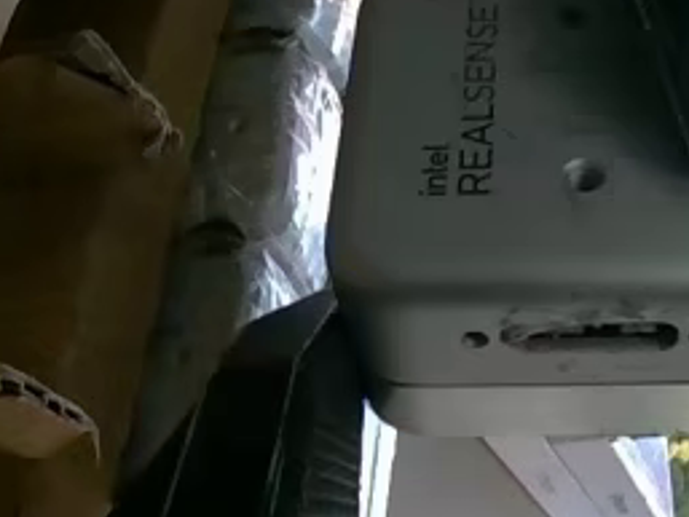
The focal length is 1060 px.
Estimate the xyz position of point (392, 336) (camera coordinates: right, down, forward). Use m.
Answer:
(0.004, 0.006, 0.088)

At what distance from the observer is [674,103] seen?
8.3 centimetres

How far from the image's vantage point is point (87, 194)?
17.9cm

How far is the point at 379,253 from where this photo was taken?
0.281 feet

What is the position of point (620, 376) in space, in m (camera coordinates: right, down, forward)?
(0.024, 0.010, 0.089)

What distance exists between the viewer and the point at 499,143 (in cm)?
8.9

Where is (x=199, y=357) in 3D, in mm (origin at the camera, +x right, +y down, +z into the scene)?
(-24, 17, 188)

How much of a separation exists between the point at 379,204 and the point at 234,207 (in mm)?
120

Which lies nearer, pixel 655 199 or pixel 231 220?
pixel 655 199

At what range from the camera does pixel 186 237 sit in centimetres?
20.0

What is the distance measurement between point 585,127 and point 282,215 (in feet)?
0.417

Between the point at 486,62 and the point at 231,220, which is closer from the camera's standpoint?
the point at 486,62

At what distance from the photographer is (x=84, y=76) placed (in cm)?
15.9

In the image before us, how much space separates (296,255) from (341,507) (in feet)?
0.426

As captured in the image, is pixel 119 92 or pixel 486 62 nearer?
pixel 486 62

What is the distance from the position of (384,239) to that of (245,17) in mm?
158

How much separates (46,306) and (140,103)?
0.112 ft

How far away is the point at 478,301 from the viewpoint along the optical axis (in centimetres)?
8.4

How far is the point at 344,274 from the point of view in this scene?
0.284 feet

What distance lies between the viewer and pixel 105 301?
0.174 m
